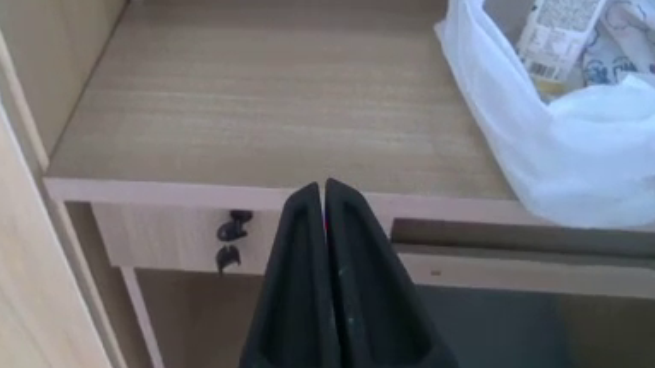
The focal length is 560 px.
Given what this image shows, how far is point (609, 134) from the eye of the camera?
1.389 feet

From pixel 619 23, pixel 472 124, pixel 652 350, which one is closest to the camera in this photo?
pixel 472 124

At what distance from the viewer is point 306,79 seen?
59.7 cm

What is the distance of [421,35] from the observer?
0.676 meters

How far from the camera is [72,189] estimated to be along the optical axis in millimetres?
472

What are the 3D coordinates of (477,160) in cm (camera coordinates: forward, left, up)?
(53.3, -13.6, 2.1)

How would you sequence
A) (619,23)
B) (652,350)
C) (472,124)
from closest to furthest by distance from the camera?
(472,124), (619,23), (652,350)

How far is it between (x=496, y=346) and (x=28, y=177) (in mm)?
1015

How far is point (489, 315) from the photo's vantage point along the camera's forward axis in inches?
49.15

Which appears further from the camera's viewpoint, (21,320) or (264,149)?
(21,320)

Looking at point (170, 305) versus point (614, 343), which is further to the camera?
point (614, 343)

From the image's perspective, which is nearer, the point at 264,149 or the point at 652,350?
the point at 264,149

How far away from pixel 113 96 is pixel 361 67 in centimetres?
26.0

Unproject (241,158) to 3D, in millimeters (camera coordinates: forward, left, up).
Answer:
(504, 76, 22)

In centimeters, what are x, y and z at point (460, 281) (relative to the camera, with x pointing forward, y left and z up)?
(60.1, -13.8, -10.3)

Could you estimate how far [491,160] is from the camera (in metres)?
0.534

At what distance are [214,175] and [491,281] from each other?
1.019 ft

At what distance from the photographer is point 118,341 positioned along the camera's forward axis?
2.267ft

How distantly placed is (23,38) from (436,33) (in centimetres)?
42.7

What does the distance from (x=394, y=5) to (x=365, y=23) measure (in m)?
0.058

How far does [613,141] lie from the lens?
0.427 m

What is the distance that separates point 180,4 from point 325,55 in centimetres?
20.1

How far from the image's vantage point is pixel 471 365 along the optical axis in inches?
45.77
